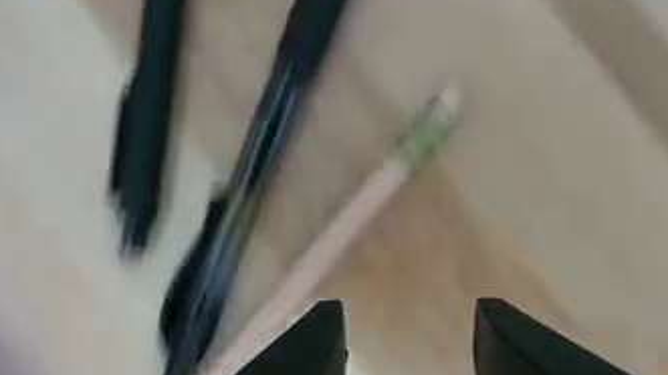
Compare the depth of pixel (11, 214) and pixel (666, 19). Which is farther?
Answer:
pixel (11, 214)
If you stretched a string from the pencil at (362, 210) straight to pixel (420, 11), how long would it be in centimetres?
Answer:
5.0 centimetres
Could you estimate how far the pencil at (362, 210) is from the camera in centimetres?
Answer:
16.2 centimetres
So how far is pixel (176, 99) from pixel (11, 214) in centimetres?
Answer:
5.5 centimetres
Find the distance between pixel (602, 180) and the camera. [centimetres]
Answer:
15.3 centimetres
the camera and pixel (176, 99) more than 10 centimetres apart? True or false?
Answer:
true
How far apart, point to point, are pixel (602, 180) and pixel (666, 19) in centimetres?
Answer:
4.0 centimetres
